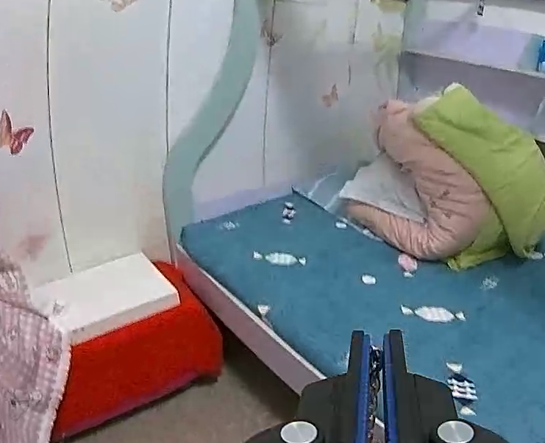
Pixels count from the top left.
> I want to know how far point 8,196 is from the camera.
121.8 cm
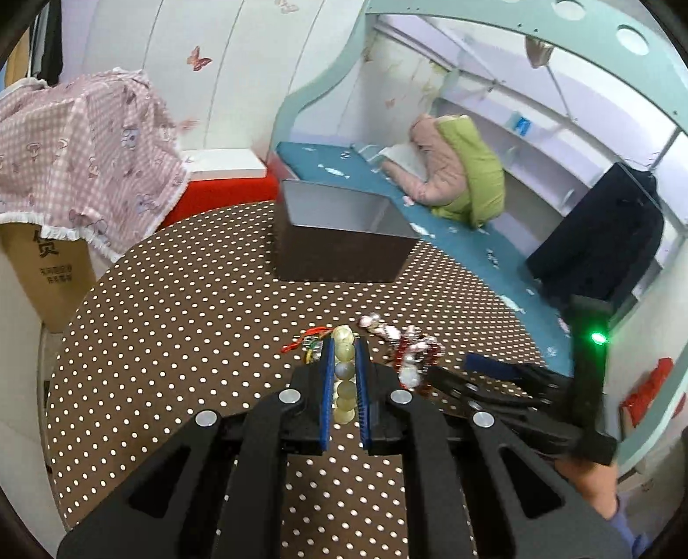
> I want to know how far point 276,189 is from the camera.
122.9 cm
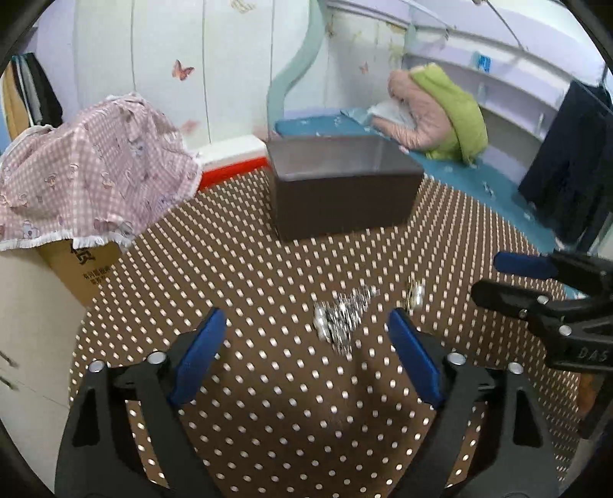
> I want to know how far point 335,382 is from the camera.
13.1 cm
